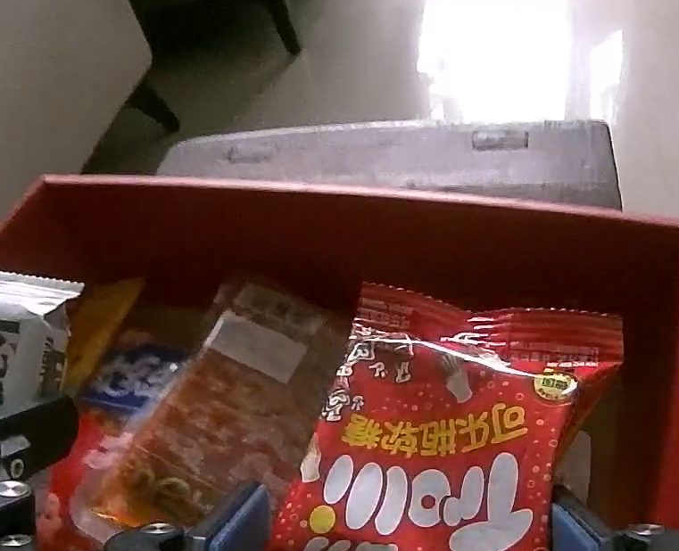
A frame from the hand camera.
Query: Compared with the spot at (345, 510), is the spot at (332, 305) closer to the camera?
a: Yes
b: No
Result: b
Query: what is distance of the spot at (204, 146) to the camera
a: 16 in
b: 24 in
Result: a
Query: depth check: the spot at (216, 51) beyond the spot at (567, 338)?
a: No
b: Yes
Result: b
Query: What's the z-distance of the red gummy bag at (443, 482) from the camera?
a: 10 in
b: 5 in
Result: b
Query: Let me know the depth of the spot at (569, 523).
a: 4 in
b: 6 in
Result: a
